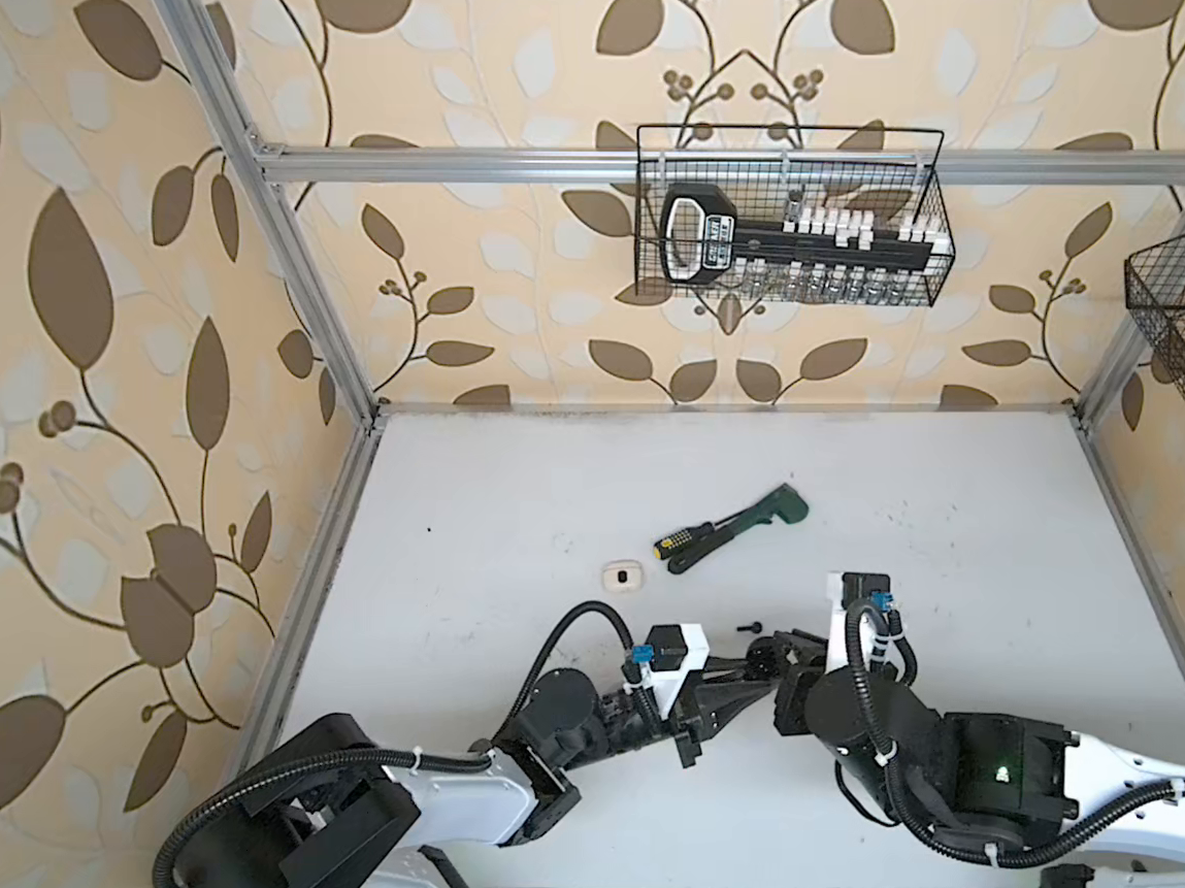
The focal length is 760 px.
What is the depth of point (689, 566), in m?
1.04
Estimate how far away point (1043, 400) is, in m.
1.25
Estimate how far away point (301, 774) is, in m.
0.44
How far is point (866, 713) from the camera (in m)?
0.47
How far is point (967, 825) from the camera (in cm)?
48.9
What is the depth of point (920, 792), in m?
0.50
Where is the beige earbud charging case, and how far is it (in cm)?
(617, 577), 100.3 cm
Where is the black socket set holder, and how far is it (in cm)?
(703, 237), 84.9 cm
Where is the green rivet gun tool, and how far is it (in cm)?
(683, 548), 103.8 cm
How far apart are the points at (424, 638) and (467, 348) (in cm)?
46.2
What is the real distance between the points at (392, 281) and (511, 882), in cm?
79.9
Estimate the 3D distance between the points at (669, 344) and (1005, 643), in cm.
63.0
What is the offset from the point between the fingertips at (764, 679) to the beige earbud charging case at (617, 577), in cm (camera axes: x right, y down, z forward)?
-16.4, -6.5, 27.6
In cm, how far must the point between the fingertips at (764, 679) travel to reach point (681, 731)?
10.2
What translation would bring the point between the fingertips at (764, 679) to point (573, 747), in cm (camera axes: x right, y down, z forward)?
-17.2, 3.9, -7.6
